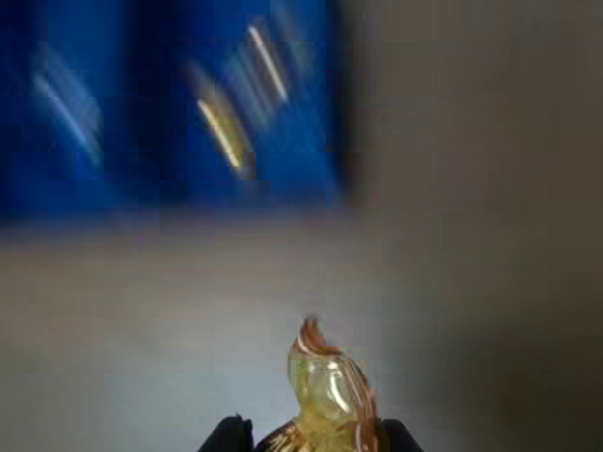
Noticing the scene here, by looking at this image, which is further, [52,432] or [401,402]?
[52,432]

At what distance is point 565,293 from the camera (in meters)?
0.241

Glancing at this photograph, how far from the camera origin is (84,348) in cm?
27.3

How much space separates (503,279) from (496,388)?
0.047 meters

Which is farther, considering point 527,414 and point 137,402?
point 137,402

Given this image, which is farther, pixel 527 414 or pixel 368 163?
pixel 368 163

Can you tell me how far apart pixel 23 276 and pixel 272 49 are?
166mm

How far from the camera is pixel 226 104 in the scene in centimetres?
26.0

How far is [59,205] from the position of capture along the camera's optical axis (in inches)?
10.36

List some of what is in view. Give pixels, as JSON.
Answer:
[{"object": "held candy", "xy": [324, 402]}]

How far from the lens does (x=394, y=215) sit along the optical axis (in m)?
0.261

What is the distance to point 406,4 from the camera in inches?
11.11

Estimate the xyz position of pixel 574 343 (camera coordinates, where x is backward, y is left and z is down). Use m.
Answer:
(-0.236, -0.117, 0.050)

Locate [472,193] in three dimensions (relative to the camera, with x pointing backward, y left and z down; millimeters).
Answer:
(-257, -78, -15)

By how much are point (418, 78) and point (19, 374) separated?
0.785 ft

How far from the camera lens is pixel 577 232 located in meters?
0.246

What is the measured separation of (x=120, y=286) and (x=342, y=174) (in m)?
0.120

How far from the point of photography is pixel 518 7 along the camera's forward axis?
0.272 meters
